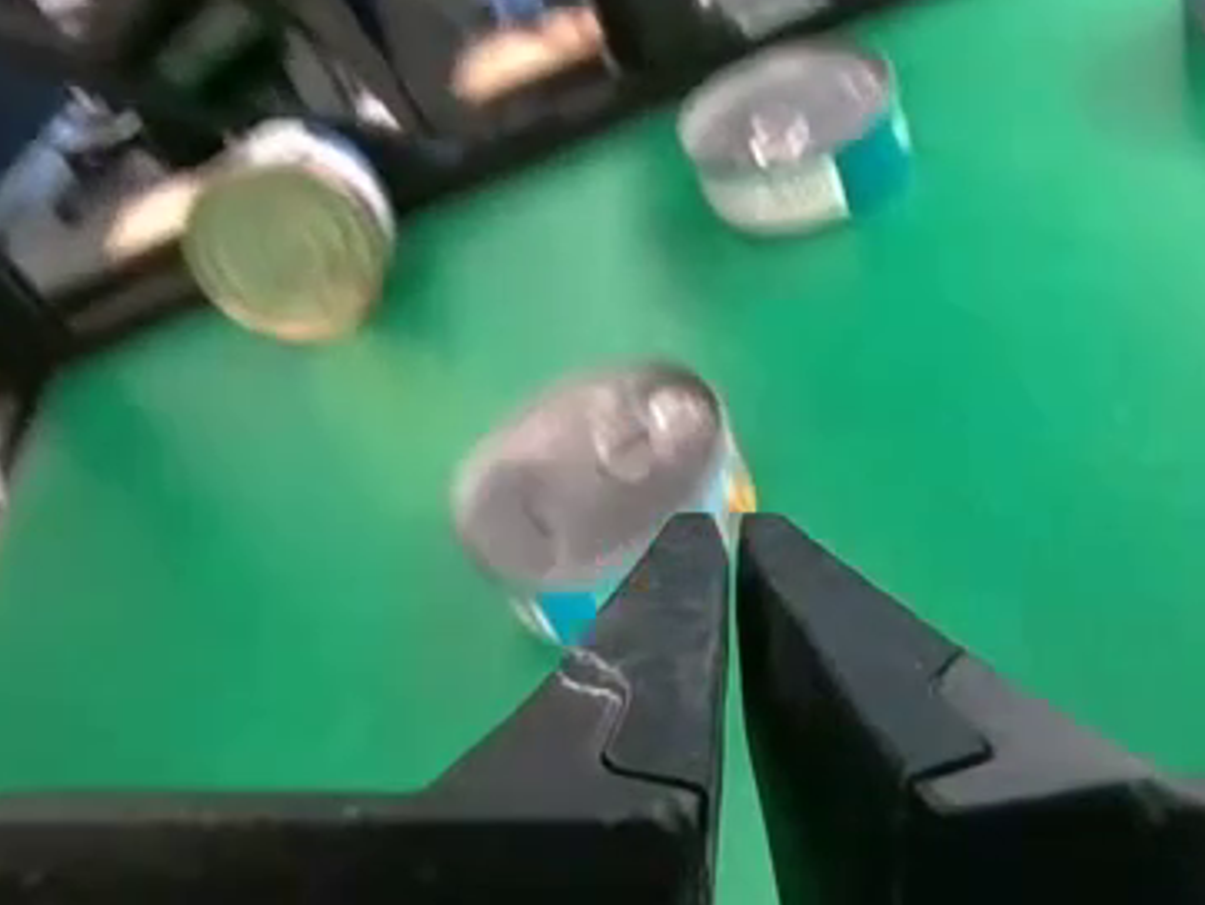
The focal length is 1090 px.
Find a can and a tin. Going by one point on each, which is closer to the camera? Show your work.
Can: pixel (607, 460), depth: about 30.9 cm
Tin: pixel (291, 231), depth: about 45.2 cm
Depths: 30.9 < 45.2
Closer: can
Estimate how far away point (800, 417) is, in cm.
34.3
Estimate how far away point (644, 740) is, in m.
0.063
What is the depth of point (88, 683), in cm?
36.8
